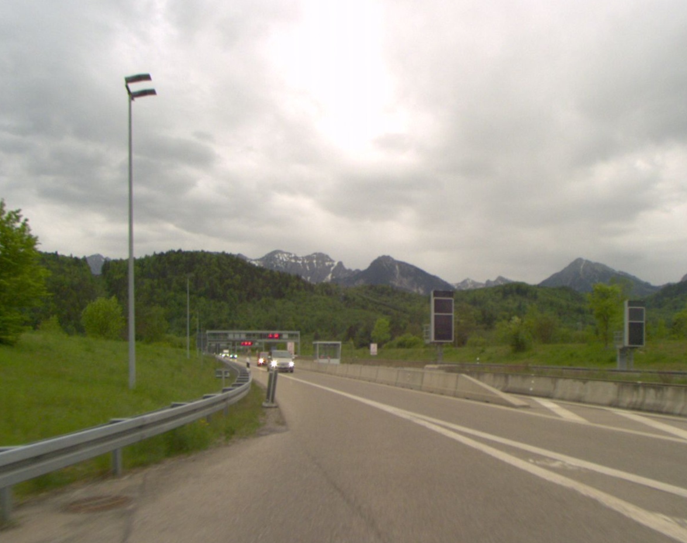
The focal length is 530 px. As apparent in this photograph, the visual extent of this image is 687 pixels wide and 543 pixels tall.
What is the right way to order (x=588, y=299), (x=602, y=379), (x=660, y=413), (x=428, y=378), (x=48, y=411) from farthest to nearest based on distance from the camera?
(x=588, y=299)
(x=428, y=378)
(x=602, y=379)
(x=660, y=413)
(x=48, y=411)

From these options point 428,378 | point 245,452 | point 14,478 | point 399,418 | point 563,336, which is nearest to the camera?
point 14,478

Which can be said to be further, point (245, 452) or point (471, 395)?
point (471, 395)

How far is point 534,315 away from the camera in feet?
241

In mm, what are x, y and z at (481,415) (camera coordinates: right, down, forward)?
(3778, 3877, 13760)

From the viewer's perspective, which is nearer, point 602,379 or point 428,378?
point 602,379

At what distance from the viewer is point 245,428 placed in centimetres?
1128

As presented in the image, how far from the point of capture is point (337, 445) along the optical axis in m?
9.15

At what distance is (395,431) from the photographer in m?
10.6

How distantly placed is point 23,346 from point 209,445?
1843 cm

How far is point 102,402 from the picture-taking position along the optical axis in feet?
46.3

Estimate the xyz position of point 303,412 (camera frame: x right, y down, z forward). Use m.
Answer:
(-1.05, 3.92, 14.36)

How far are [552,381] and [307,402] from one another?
1010 centimetres

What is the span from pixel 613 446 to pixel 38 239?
24066 mm

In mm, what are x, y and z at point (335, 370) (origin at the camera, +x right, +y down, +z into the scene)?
(-445, 7905, 41527)

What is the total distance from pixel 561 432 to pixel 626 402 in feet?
23.5

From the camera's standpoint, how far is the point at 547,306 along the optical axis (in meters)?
66.2

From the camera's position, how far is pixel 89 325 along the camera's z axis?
216ft

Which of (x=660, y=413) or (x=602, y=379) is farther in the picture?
(x=602, y=379)

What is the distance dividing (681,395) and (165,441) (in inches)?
565

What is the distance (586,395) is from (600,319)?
48004mm

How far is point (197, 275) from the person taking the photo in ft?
219

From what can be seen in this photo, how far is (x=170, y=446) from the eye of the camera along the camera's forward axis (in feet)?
25.4
